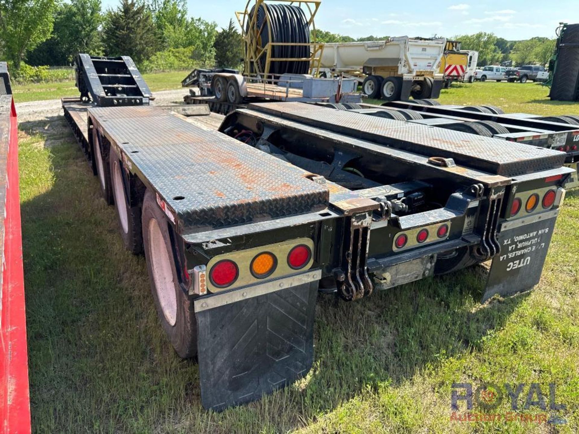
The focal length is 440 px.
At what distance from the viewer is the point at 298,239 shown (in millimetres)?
2107

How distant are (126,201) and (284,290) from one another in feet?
6.65

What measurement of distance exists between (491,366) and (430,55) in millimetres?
17167

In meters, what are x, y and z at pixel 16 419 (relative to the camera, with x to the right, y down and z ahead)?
(-0.84, 0.62, 1.36)

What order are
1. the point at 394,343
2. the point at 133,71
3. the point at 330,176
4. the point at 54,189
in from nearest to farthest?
the point at 394,343 → the point at 330,176 → the point at 54,189 → the point at 133,71

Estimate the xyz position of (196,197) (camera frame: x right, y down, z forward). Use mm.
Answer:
(-424, -88, 2004)

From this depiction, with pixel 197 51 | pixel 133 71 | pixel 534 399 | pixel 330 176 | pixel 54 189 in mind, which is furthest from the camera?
pixel 197 51

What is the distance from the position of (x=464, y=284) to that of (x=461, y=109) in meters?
3.24

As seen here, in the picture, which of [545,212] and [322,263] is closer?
[322,263]

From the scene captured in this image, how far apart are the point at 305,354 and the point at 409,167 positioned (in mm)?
1491

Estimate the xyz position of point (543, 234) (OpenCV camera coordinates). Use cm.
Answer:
(178, 12, 309)

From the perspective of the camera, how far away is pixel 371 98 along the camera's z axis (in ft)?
60.7

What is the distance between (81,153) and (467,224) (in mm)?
7130

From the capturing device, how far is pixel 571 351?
9.23ft

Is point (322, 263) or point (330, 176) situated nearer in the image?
point (322, 263)

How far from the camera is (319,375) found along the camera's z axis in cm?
255

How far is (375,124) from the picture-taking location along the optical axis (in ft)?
12.9

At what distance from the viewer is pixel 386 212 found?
7.55 ft

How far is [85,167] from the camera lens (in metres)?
7.00

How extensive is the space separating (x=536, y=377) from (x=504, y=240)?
846 millimetres

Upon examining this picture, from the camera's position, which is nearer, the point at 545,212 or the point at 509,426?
the point at 509,426

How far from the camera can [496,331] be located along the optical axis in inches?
118

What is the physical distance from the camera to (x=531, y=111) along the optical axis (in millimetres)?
14141
